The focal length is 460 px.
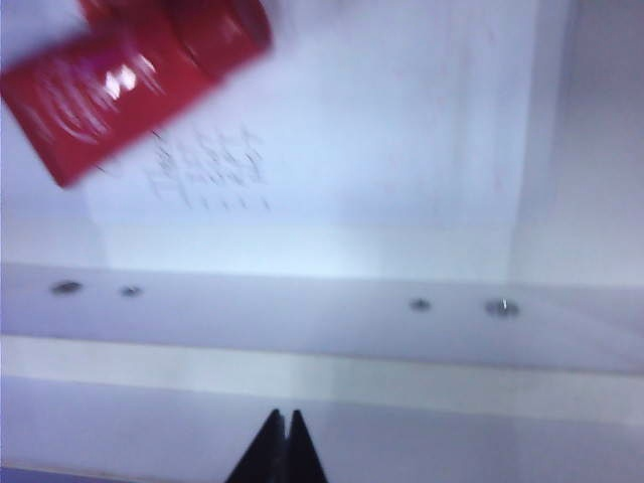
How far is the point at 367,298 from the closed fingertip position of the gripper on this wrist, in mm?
124

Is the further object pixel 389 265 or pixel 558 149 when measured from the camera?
pixel 389 265

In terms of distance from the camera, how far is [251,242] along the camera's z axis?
22.1 centimetres

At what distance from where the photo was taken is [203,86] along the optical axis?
177 mm

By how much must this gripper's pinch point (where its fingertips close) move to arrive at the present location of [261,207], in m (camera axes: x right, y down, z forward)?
(-0.022, -0.052, 0.118)

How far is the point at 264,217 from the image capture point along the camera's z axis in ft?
0.706

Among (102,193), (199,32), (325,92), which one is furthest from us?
(102,193)

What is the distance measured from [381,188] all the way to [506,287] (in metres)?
0.074

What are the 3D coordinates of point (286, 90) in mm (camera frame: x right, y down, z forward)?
(-17, -63, 191)

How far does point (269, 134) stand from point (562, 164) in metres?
0.124

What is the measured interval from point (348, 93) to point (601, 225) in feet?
0.398

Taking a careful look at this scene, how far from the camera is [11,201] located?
227 mm

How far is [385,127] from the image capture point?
7.59 inches

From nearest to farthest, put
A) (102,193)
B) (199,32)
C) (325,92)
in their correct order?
(199,32), (325,92), (102,193)

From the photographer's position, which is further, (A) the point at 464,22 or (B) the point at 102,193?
(B) the point at 102,193

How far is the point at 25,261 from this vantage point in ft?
0.789

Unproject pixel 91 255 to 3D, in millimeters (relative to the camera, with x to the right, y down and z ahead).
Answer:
(-121, 8, 235)

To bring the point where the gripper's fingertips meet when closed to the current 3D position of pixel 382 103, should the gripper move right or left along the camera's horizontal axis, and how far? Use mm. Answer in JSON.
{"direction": "right", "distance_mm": 32}

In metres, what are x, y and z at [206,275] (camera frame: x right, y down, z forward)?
(-0.061, 0.018, 0.229)

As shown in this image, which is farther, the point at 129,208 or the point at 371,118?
the point at 129,208

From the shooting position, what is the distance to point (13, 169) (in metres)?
0.221

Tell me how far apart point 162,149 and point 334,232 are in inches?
3.43

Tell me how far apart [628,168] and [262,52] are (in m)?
0.154

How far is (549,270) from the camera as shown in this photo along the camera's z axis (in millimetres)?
207

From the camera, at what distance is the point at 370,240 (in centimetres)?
21.3

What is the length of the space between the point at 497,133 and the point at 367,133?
0.053m
